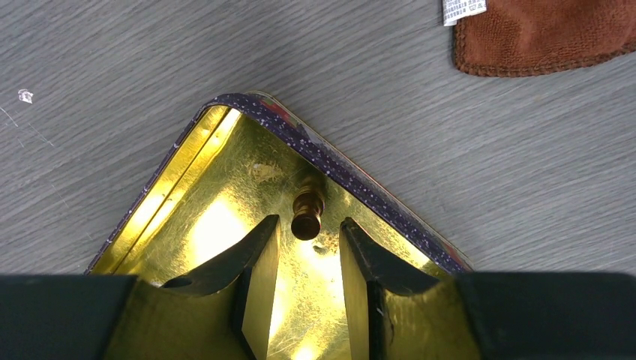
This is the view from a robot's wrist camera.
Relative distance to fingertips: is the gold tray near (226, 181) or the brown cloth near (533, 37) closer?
gold tray

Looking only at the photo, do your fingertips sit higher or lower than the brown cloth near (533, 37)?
lower

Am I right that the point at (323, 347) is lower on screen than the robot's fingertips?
yes

